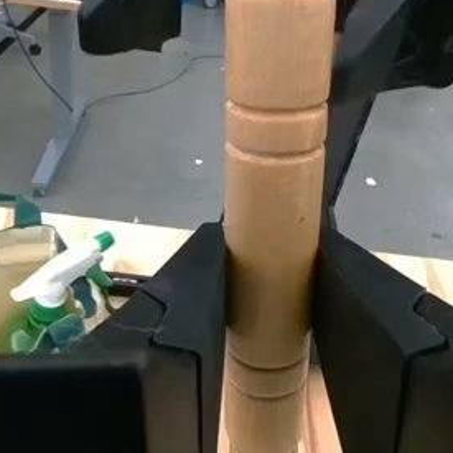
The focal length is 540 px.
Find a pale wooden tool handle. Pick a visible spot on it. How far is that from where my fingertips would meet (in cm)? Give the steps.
Where the fingertips would meet: at (269, 254), depth ≈ 11.0 cm
Pale wooden tool handle: at (279, 0), depth ≈ 7.5 cm
Ahead = object depth - fingertip depth = 7.5 - 11.0 = -3.5 cm
Right of the fingertips ≈ -0.2 cm
Down from the fingertips ≈ -4.2 cm
Total distance = sqrt(ahead^2 + right^2 + down^2) = sqrt((-3.5)^2 + (-0.2)^2 + (-4.2)^2) = 5.5 cm
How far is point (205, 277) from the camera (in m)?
0.080
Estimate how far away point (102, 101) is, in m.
2.789
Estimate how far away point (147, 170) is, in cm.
232.9
